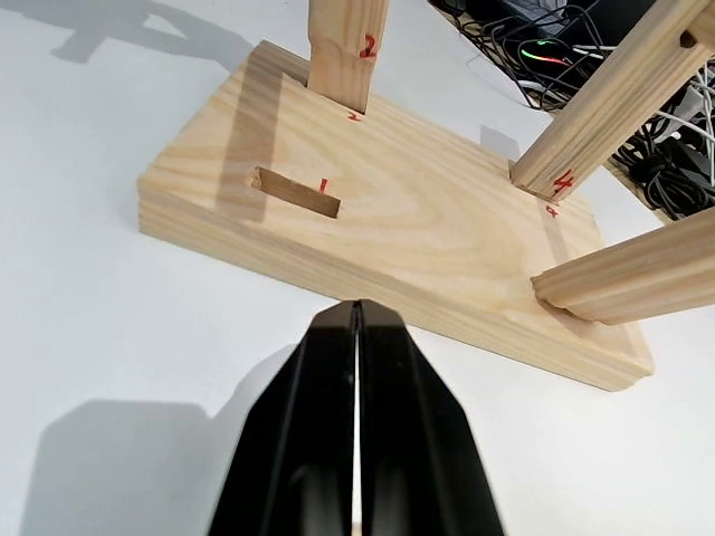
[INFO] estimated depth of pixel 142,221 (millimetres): 131
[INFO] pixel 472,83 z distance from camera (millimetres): 359
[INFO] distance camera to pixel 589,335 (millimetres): 162
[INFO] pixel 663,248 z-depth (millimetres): 126
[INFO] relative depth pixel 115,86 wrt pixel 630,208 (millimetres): -164
